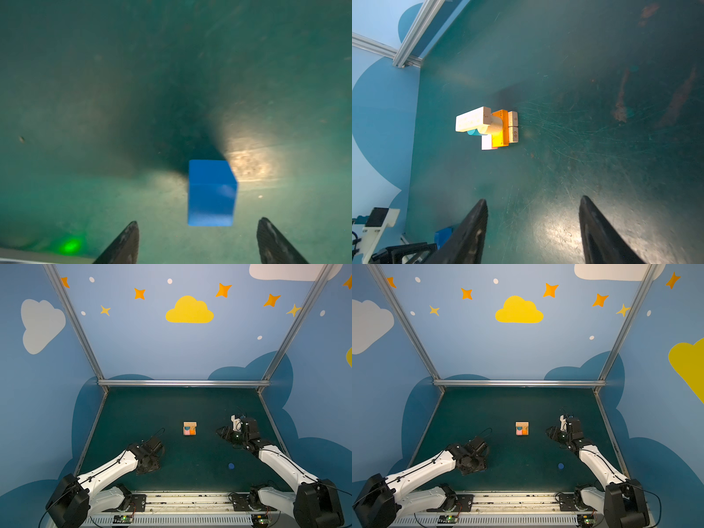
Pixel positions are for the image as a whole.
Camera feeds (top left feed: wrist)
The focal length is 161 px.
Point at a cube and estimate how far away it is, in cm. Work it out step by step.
Pixel: (211, 192)
Edges: (188, 192), (236, 194)
Apparent span = sqrt((236 - 188)^2 + (194 - 192)^2) = 48 px
Physical span: about 2.9 cm
Depth = focal length * physical span / apparent span = 161 * 2.9 / 48 = 9.7 cm
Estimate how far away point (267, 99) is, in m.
0.11
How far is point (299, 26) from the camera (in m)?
0.10
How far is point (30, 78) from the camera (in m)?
0.10
